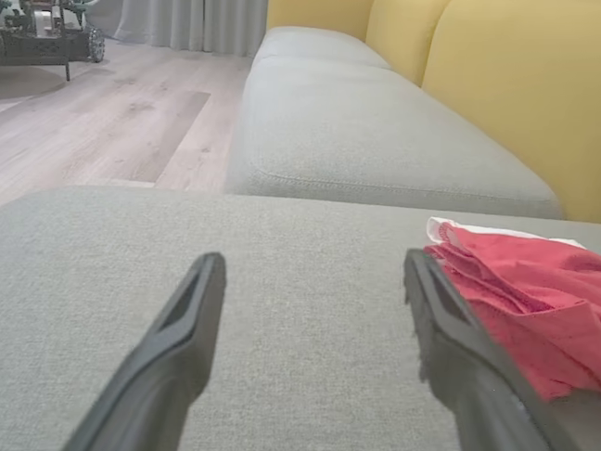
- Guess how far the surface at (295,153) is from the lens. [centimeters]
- 72.6 centimeters
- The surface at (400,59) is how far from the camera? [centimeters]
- 193.0 centimeters
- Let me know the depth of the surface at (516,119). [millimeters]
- 990 millimeters
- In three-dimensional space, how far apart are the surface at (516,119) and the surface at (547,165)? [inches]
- 7.2 inches
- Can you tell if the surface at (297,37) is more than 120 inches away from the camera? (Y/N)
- N
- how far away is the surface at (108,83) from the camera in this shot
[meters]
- 2.425 meters
